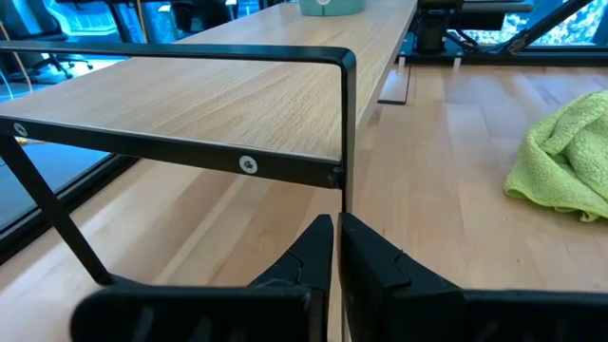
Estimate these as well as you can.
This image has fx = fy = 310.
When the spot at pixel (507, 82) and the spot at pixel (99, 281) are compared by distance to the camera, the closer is the spot at pixel (99, 281).
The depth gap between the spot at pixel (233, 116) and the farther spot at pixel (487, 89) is 372 millimeters.
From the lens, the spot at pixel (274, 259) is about 253 millimeters away.
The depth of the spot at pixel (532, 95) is 481 millimeters.
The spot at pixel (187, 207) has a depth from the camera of 314 millimeters.
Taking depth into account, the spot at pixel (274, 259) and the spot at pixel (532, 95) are 488 millimeters apart.
